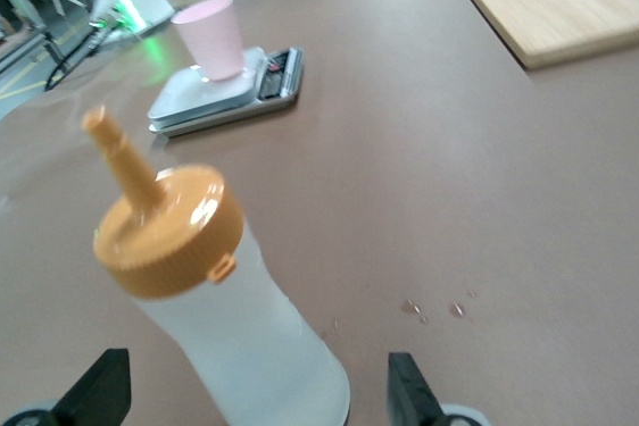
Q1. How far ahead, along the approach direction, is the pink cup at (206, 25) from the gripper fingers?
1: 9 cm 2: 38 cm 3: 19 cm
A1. 2

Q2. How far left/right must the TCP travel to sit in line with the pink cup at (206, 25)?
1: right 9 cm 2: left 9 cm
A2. 2

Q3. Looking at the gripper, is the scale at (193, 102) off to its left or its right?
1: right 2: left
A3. 2

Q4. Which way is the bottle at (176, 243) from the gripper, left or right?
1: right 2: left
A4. 2

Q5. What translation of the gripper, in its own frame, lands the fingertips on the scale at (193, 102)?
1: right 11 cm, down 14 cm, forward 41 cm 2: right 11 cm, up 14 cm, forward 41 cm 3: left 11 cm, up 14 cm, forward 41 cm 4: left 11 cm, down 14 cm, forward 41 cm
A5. 3

